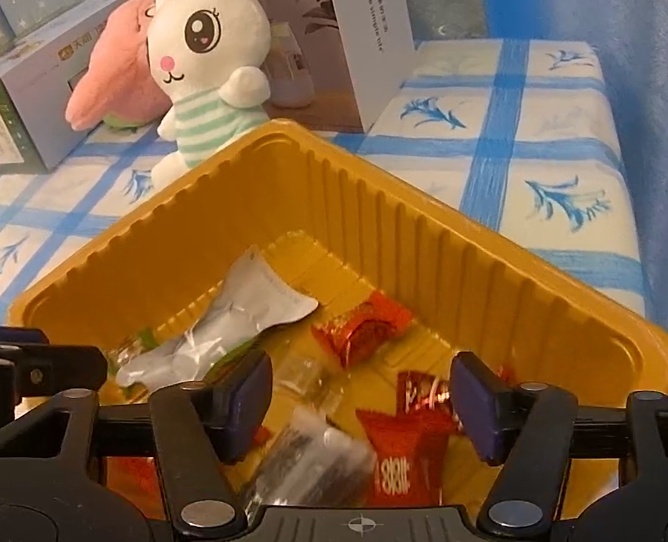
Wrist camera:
Is the camera more than 300 millimeters away from the surface at x=421, y=420?
A) Yes B) No
Answer:
B
Is the camera more than 85 millimeters away from the surface at x=413, y=472?
A) No B) Yes
Answer:
B
Is the camera more than 280 millimeters away from the surface at x=319, y=116?
A) No B) Yes
Answer:
B
Is the camera more than 900 millimeters away from the surface at x=505, y=154?
A) Yes B) No
Answer:
B
Is the camera more than 500 millimeters away from the surface at x=385, y=204?
A) No B) Yes
Answer:
A
Is the camera more than 300 millimeters away from the surface at x=663, y=356?
A) No B) Yes
Answer:
A
Now find how far the surface at x=385, y=204 is from the surface at x=497, y=188.
A) 117 millimeters B) 197 millimeters
Answer:
A
need distance the surface at x=663, y=356 to the surface at x=319, y=116
A) 2667 millimeters B) 336 millimeters C) 1337 millimeters D) 670 millimeters
Answer:
B
